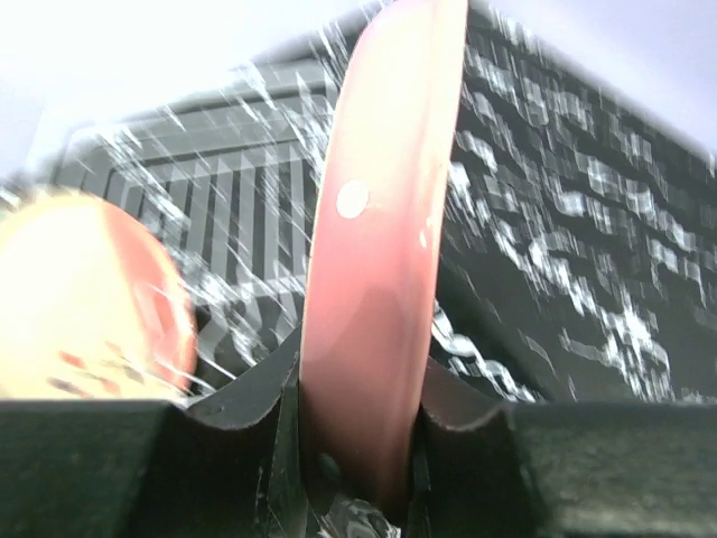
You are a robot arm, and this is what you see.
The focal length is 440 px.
Query: Tell me the distance from the camera to point 240,351. Use millimeters.
Result: 448 mm
Query: Would you say point 438,188 is behind point 527,193, depth-wise, from the camera's view?
Result: No
Query: At what distance from the camera does point 35,195 appear, in millimeters?
Result: 582 mm
Query: What is the Euclidean distance between point 380,452 and point 527,193, in millimeters?
Result: 492 mm
Query: Report the depth difference of point 130,173 with respect to point 380,452. Use millimeters.
Result: 509 mm
Query: How far does the camera sit from point 155,223, in millimeters?
Result: 541 mm
